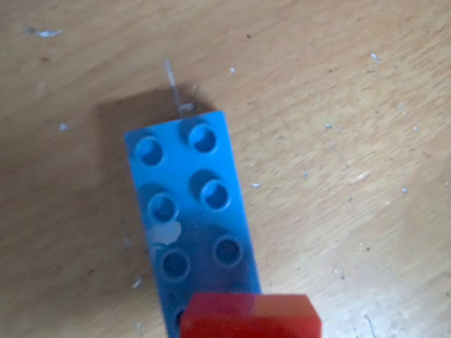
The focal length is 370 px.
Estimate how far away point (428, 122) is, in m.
0.14
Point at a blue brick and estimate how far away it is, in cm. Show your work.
Location: (180, 153)
Opposite edges: (146, 237), (245, 216)
Size in the image = sqrt((245 - 146)^2 + (237 - 216)^2) = 101 px
Actual size: about 3.0 cm
Depth = focal length * actual size / size in the image = 370 * 3.0 / 101 = 11.0 cm
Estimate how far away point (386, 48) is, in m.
0.14
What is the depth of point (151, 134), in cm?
11.0
